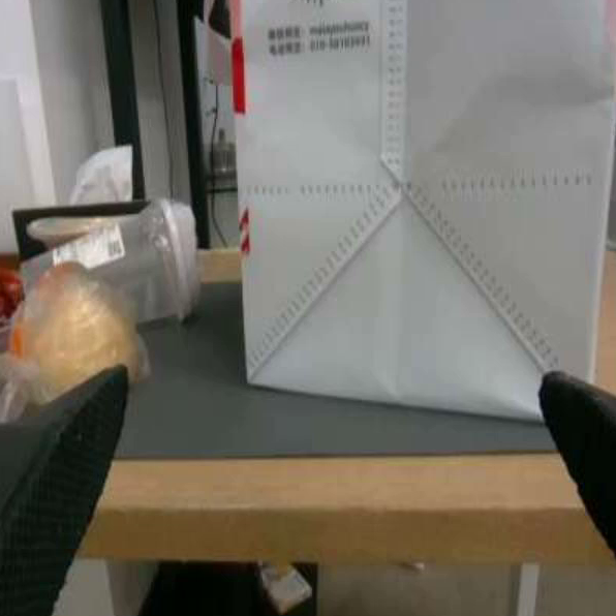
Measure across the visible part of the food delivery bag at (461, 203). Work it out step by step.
Actual size ≈ 18.4 cm
Edges: (239, 203), (608, 203)
Apparent size = 608 - 239 = 369 px
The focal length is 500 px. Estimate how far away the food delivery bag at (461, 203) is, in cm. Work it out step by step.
Depth = focal length * actual size / apparent size = 500 * 18.4 / 369 = 24.9 cm
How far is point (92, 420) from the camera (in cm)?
9.8
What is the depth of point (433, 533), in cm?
19.3
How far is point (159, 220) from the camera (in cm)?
43.5
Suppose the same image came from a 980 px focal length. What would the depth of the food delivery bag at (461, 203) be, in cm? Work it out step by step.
Depth = focal length * actual size / apparent size = 980 * 18.4 / 369 = 48.9 cm
